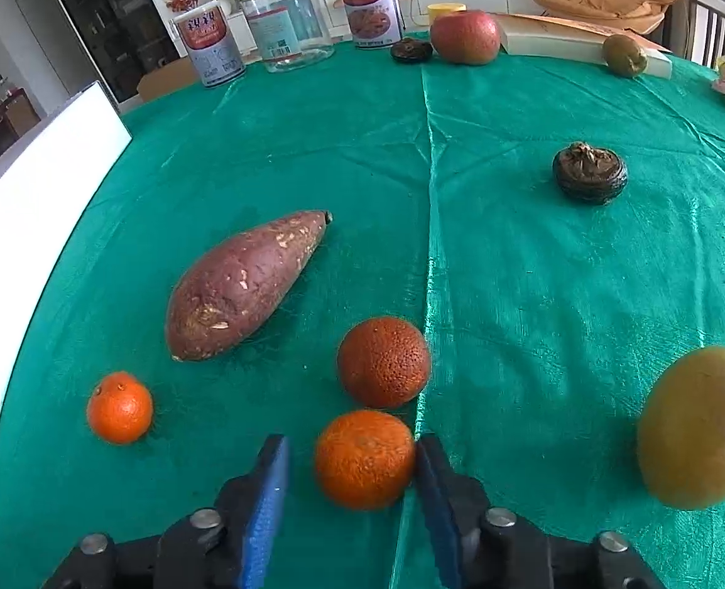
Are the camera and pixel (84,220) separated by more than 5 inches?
yes
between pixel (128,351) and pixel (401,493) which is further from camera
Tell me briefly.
Seen from the camera, of pixel (128,351) and pixel (401,493) the further one is pixel (128,351).
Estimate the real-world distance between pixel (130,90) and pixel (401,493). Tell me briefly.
The direct distance between pixel (130,90) and pixel (401,493) works out to 144.5 inches.
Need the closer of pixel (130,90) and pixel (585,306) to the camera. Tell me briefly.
Between pixel (130,90) and pixel (585,306), the one more in the foreground is pixel (585,306).
